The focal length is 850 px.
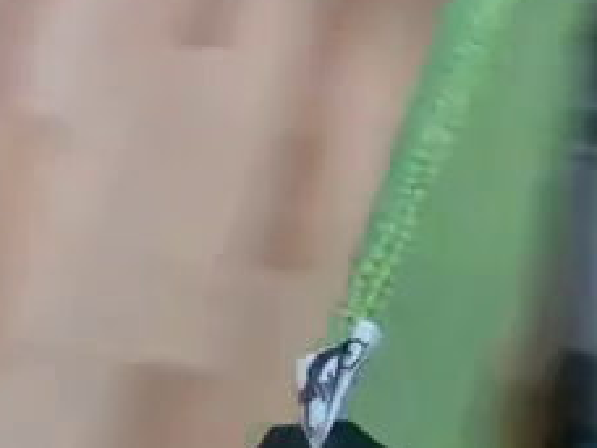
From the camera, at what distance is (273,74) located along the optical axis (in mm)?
592

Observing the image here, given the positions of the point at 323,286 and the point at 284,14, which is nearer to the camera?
the point at 323,286

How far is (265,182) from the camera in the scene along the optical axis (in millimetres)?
547

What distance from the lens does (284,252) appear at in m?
0.523

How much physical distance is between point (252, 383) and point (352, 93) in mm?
222

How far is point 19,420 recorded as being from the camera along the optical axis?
1.467 feet

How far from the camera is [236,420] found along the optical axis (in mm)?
465

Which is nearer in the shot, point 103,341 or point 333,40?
point 103,341

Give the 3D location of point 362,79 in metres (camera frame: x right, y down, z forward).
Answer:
(0.042, -0.097, 0.600)

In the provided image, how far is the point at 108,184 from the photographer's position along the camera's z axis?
53.1 centimetres

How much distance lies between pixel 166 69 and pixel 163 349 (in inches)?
8.02

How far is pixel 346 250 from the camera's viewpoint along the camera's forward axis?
0.530 m

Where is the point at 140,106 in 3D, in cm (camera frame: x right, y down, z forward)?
(-10.5, -7.7, 56.4)

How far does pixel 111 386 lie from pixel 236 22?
0.281 m

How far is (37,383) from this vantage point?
1.506 feet

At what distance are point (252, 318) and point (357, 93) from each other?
7.27 inches

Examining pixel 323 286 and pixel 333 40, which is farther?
pixel 333 40
